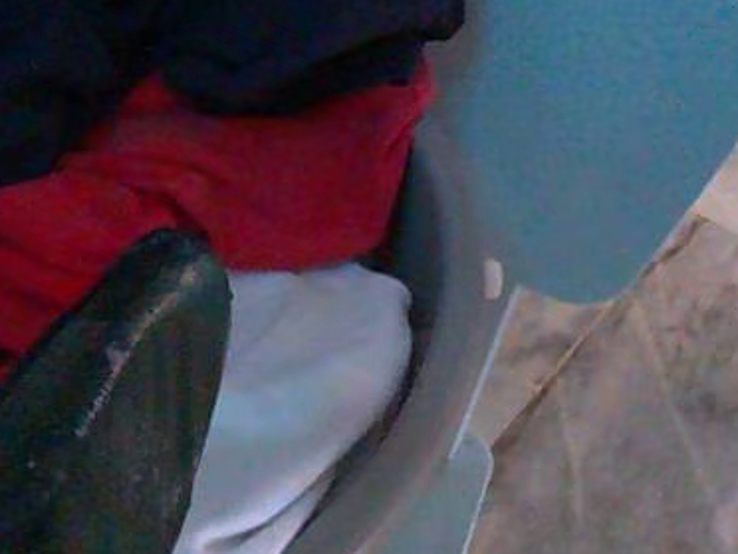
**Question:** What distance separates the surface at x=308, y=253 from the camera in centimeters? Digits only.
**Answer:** 28.9

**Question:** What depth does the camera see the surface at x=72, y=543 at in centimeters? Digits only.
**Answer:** 6.6

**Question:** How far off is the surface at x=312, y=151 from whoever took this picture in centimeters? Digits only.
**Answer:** 28.9

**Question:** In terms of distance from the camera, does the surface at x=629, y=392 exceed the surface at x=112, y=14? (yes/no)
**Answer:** Yes.

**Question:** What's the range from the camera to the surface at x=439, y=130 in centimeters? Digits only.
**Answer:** 30.8

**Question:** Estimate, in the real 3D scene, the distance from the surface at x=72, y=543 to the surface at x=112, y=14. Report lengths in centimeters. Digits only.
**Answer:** 24.2

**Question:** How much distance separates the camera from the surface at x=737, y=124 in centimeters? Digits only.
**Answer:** 33.8

